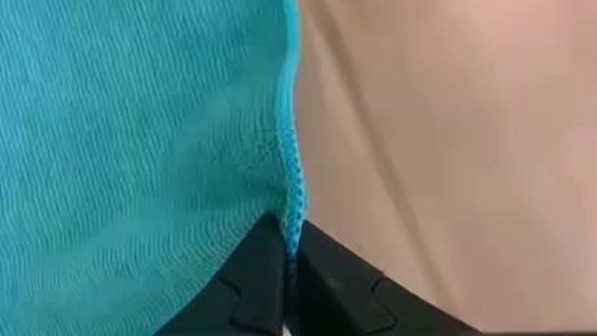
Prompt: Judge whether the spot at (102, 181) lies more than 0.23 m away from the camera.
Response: no

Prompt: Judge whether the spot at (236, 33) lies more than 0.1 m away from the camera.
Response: yes

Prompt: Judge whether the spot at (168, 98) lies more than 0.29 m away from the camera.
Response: no

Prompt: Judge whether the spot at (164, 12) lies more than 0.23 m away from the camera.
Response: no

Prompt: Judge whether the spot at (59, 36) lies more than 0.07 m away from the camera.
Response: yes

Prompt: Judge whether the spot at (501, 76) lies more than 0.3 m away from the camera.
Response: no

